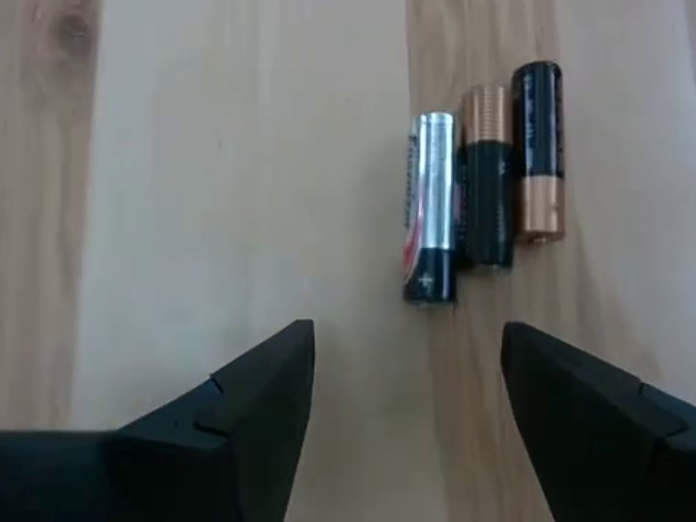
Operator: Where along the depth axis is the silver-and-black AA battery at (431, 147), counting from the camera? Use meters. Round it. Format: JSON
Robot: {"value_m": 0.12}
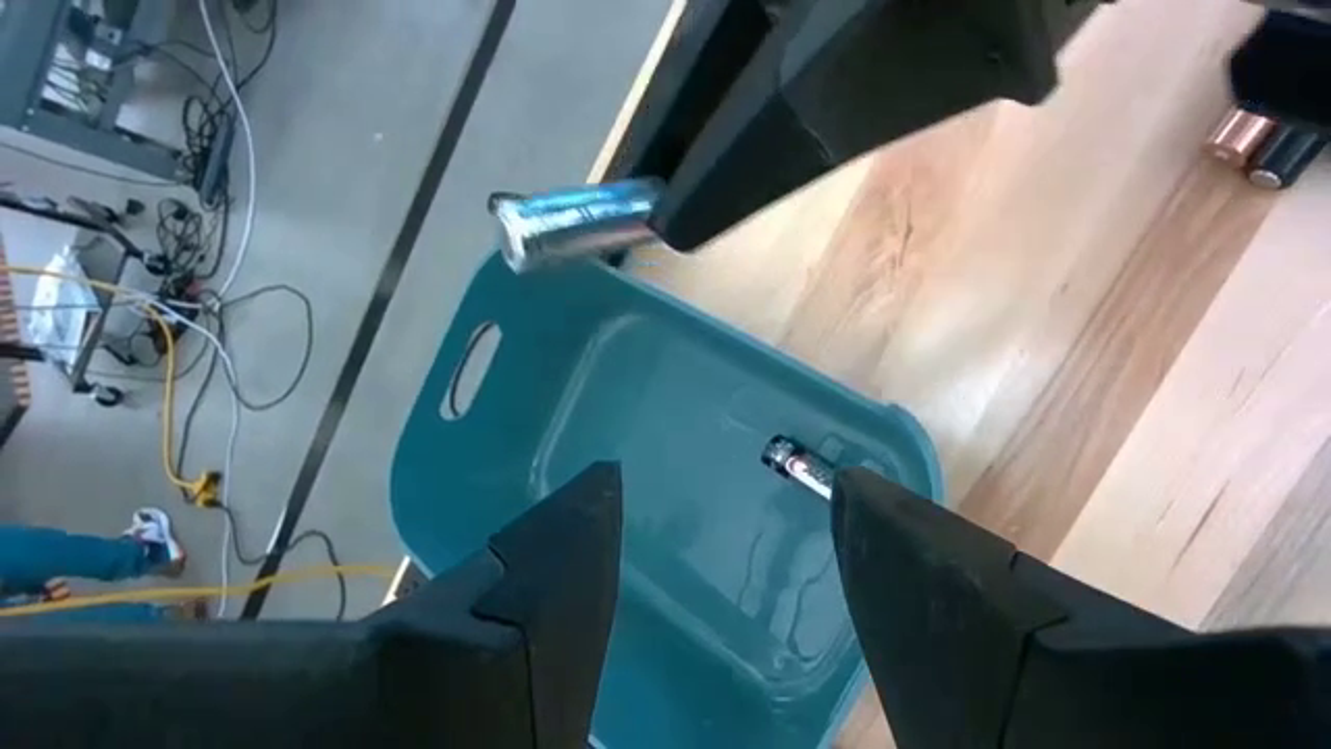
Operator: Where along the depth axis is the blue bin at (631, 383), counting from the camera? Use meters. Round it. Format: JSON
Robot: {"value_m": 0.33}
